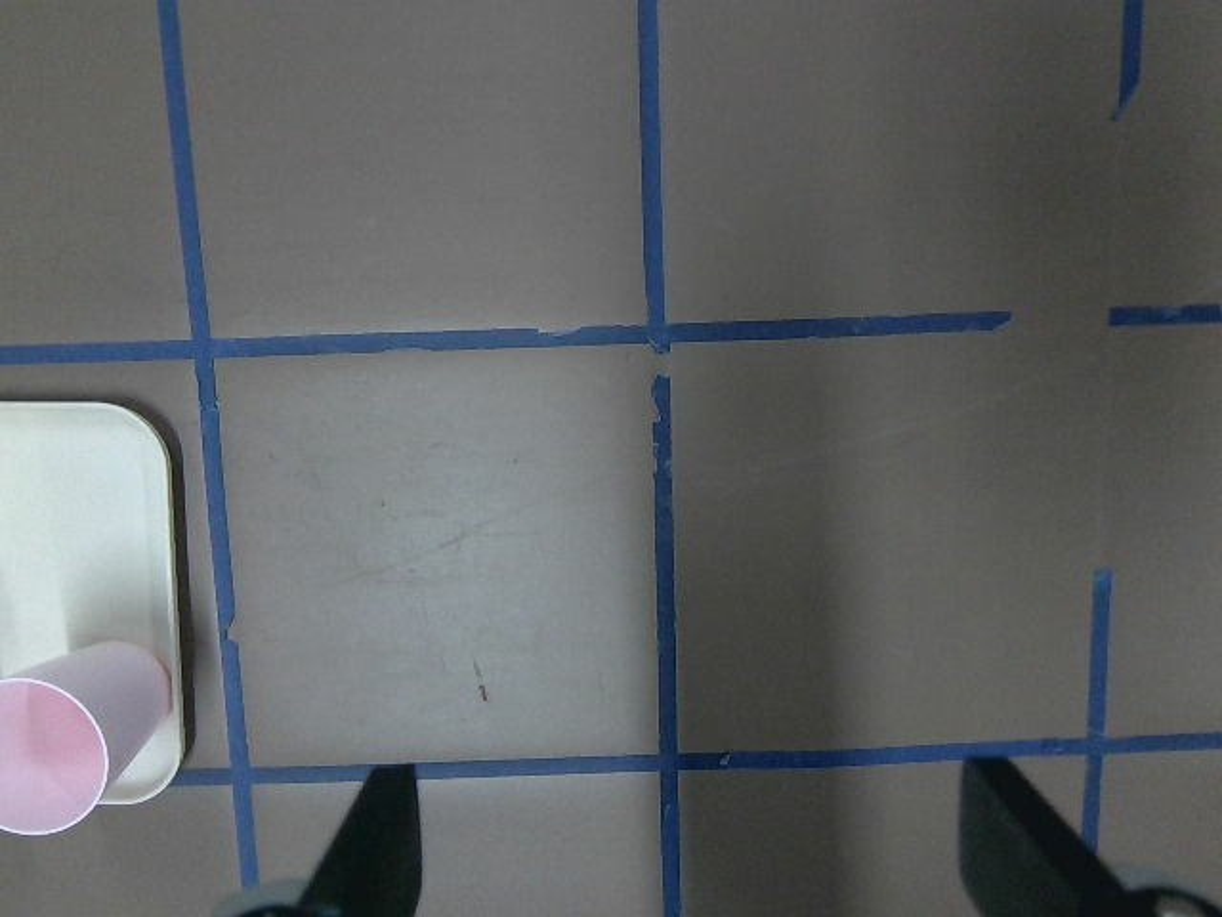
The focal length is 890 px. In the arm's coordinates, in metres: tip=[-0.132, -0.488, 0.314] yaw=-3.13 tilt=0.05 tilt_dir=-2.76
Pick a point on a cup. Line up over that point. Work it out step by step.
Cup: at (52, 740)
Going straight down, the gripper lands at: (615, 511)
Error right in the picture ≈ -0.299 m
Error up in the picture ≈ -0.110 m
Picture right, in the arm's axes = (cos(yaw), sin(yaw)) = (cos(-3.13), sin(-3.13)) = (-1.000, -0.012)
Picture up, in the arm's axes = (-sin(yaw), cos(yaw)) = (0.012, -1.000)
Move = error right × picture right + error up × picture up = -0.299 × (-1.000, -0.012) + (-0.110) × (0.012, -1.000) = (0.298, 0.114) m
Target = tip + move = (-0.132, -0.488) + (0.298, 0.114) = (0.166, -0.374) m
Distance to move = √(0.298² + 0.114²) = 0.319 m
Lined up to begin with (within 0.02 m)? 0.319 ≥ 0.02, so no
